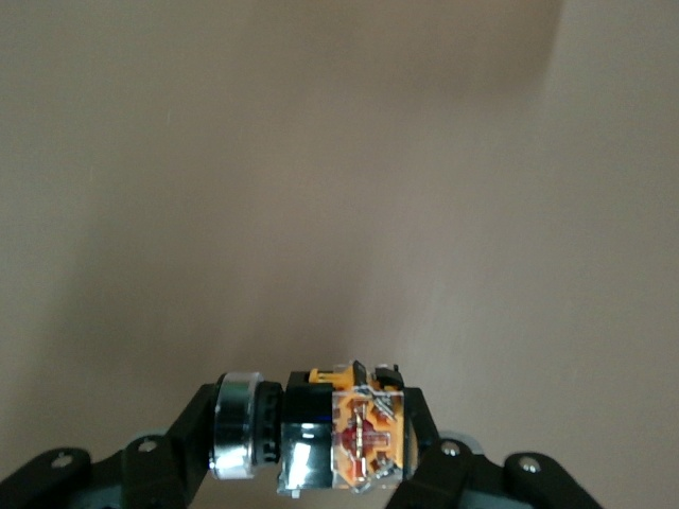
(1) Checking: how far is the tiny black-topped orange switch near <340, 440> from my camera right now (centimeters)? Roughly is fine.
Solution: 13 cm
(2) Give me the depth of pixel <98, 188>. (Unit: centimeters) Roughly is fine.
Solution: 34 cm
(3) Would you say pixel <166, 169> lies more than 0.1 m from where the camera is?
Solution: Yes
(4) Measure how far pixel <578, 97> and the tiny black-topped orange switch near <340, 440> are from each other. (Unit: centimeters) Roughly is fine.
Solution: 35 cm
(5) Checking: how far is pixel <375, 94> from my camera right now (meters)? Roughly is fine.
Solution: 0.35 m
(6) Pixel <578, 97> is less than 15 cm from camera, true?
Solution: No
